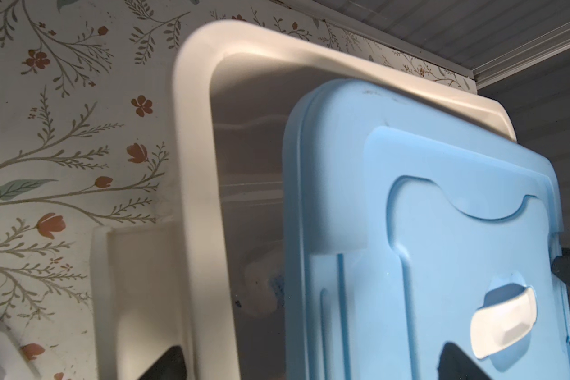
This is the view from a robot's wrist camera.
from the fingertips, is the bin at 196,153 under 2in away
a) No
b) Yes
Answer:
a
